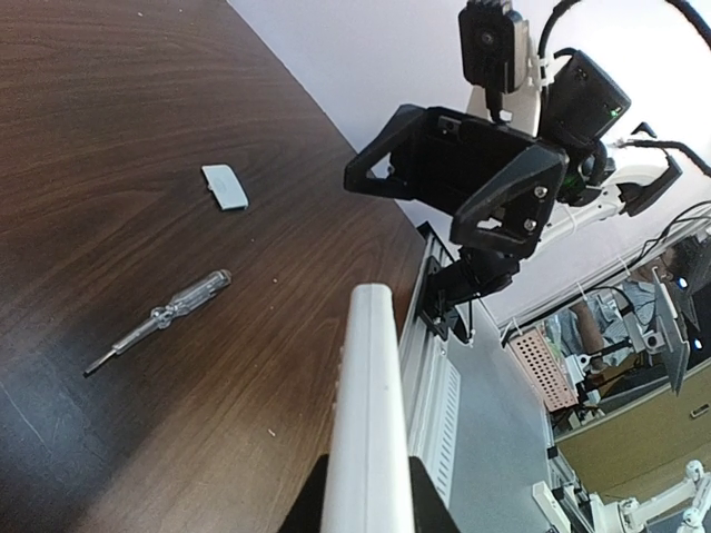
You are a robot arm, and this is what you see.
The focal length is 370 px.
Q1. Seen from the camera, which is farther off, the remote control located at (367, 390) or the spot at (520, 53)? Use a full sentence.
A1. Between the spot at (520, 53) and the remote control located at (367, 390), the one that lies farther from the camera is the spot at (520, 53).

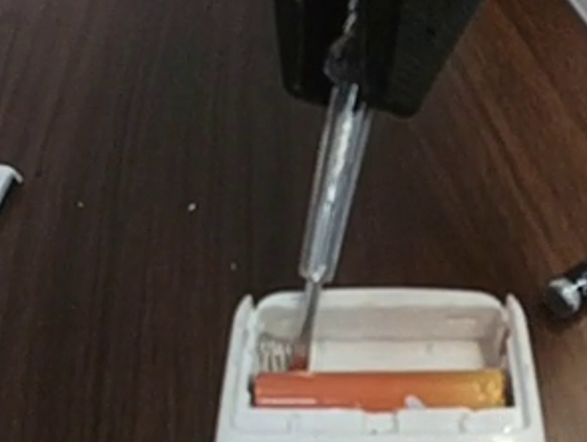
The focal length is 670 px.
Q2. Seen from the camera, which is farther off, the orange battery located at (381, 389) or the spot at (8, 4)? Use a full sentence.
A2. Between the spot at (8, 4) and the orange battery located at (381, 389), the one that lies farther from the camera is the spot at (8, 4).

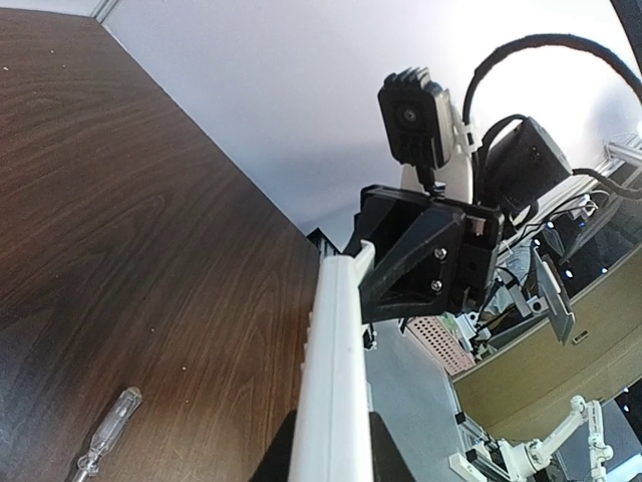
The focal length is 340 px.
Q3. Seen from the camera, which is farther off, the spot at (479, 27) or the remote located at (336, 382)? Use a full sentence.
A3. Between the remote located at (336, 382) and the spot at (479, 27), the one that lies farther from the camera is the spot at (479, 27).

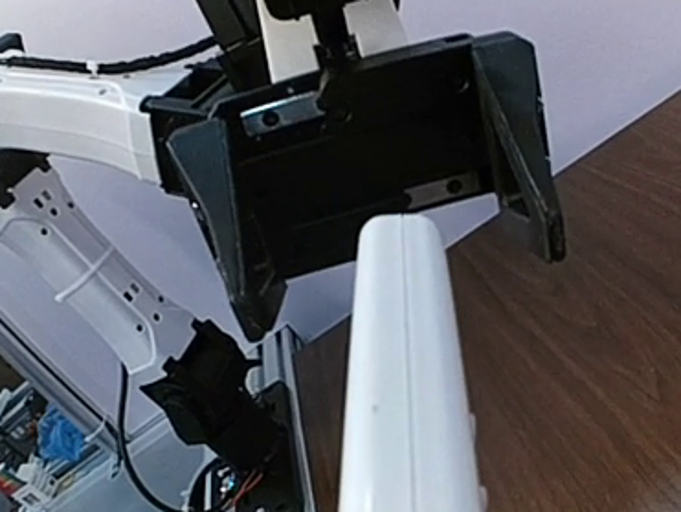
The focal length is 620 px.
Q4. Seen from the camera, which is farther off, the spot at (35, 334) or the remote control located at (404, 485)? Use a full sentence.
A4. Between the remote control located at (404, 485) and the spot at (35, 334), the one that lies farther from the camera is the spot at (35, 334).

